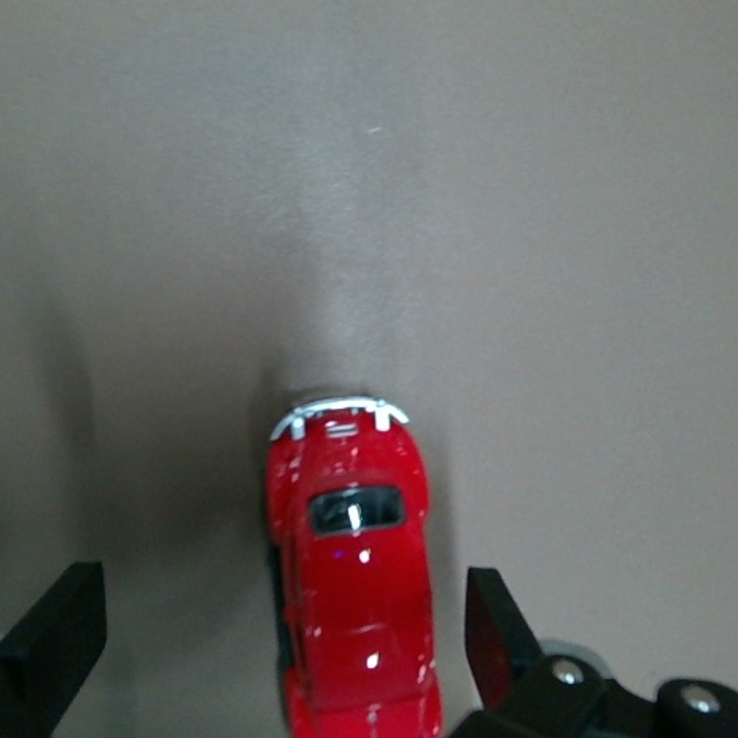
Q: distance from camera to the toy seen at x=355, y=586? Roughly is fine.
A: approximately 6 in
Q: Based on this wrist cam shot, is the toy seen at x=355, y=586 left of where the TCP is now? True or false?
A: false
